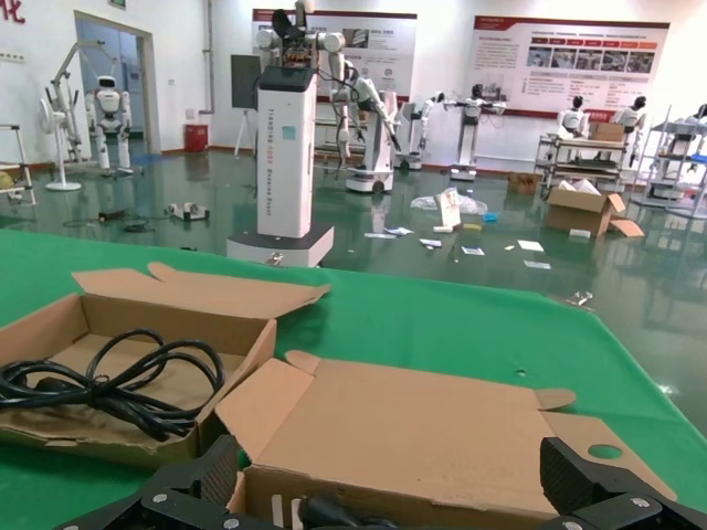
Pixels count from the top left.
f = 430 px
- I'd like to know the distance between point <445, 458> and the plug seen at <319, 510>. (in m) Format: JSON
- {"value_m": 0.11}
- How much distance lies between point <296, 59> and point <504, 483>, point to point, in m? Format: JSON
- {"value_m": 2.64}
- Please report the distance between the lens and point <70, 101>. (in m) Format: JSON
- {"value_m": 4.95}
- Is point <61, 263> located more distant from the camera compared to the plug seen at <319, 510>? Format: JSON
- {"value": true}
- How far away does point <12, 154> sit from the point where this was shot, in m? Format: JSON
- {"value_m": 4.30}
